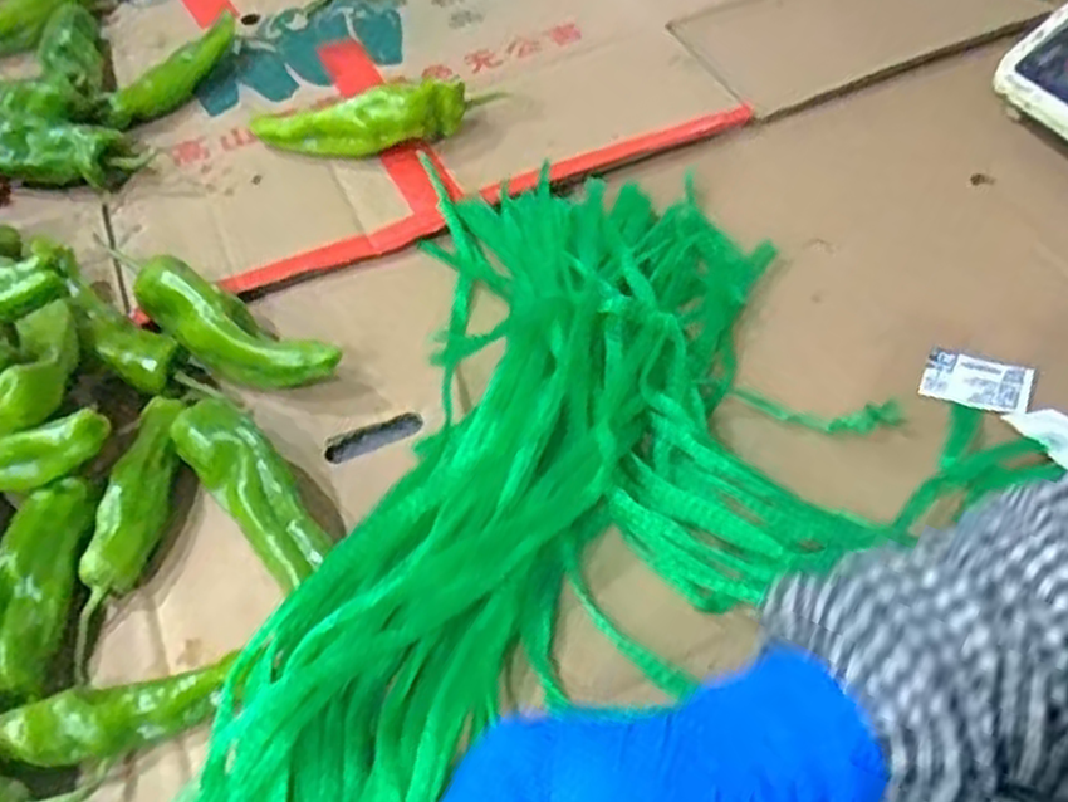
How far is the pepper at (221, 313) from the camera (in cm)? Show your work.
Edge pixels: (106, 248), (334, 374)
Physical size ~ 16.7 cm
Size in pixels = sqrt((334 - 106)**2 + (374 - 248)**2) = 260 px
Focal length ~ 950 px
Distance from the camera = focal length * physical size / size in pixels = 950 * 16.7 / 260 = 61.0 cm
